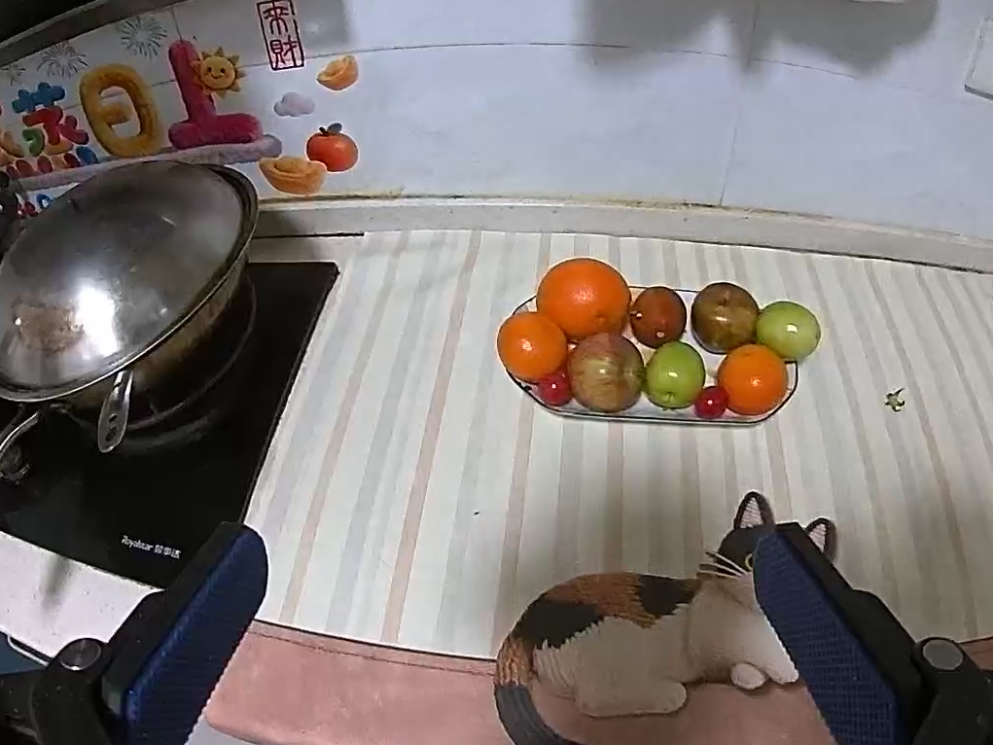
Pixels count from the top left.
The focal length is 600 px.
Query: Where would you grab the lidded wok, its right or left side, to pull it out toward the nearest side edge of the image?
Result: Left
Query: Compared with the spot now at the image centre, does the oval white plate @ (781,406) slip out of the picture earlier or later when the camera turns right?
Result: Later
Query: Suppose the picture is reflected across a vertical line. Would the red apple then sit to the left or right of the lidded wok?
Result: Left
